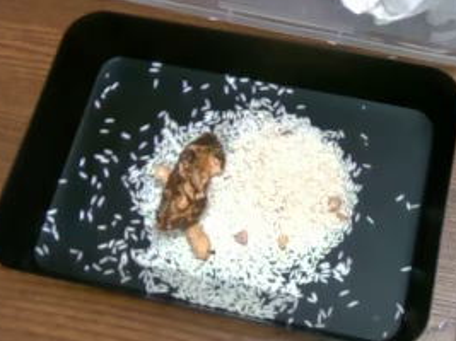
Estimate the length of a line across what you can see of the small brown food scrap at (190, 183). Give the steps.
Real size ≈ 7.1 cm
Opposite edges: (170, 229), (212, 134)
Size in the image = √((212 - 170)² + (229 - 134)²) = 104 px
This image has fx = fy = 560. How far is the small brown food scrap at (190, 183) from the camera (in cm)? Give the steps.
Depth = focal length × real size / size in the image = 560 × 7.1 / 104 = 38.2 cm
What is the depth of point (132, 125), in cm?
39.1
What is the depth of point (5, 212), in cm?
34.6
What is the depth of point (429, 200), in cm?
36.6
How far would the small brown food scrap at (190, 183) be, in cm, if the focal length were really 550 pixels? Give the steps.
Depth = focal length × real size / size in the image = 550 × 7.1 / 104 = 37.5 cm
